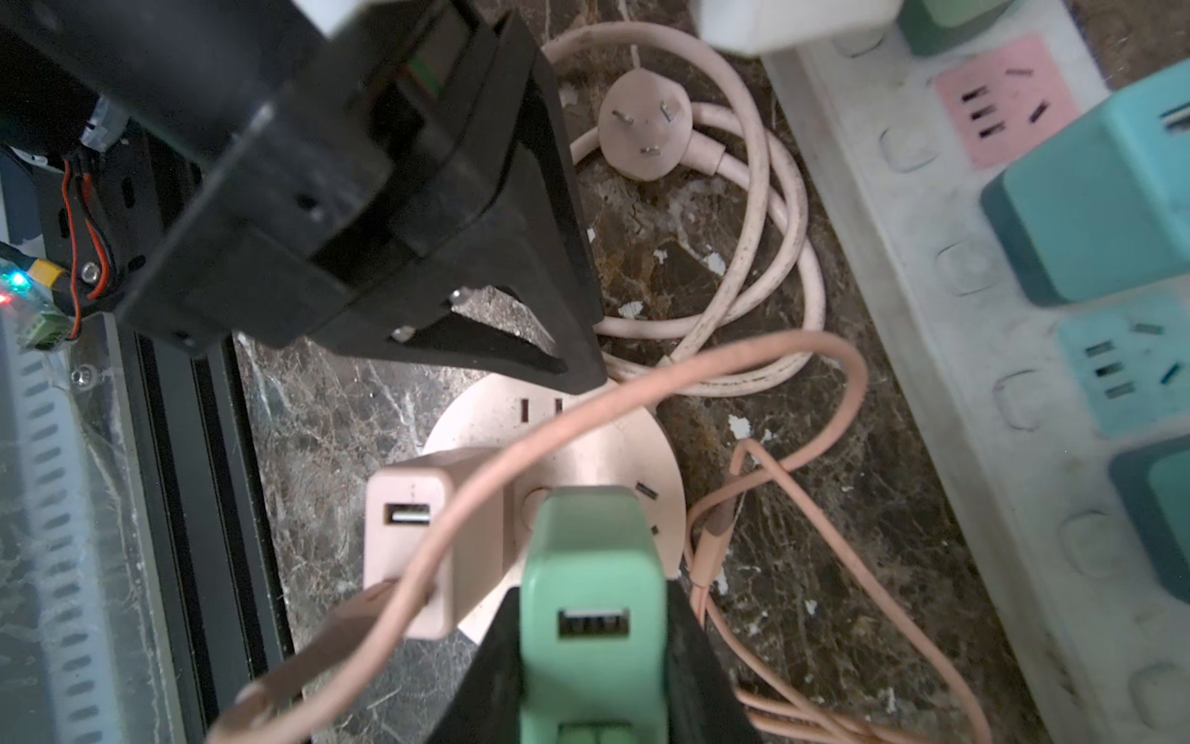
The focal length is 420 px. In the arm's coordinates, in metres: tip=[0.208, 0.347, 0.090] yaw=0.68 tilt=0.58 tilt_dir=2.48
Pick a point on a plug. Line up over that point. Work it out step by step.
Plug: at (411, 489)
Going straight down, the gripper lands at: (589, 607)
Gap right in the image ~ -0.047 m
Gap up in the image ~ 0.023 m
Image right, in the arm's axes = (cos(yaw), sin(yaw)) = (cos(0.68), sin(0.68)) = (0.778, 0.629)
Image up, in the arm's axes = (-sin(yaw), cos(yaw)) = (-0.629, 0.778)
Move = gap right * image right + gap up * image up = -0.047 * (0.778, 0.629) + 0.023 * (-0.629, 0.778) = (-0.051, -0.012) m
New position = tip + move = (0.208, 0.347) + (-0.051, -0.012) = (0.157, 0.335) m
Length of the move = sqrt((-0.051)**2 + (-0.012)**2) = 0.052 m
Lined up already (within 0.02 m)? 0.052 >= 0.02, so no
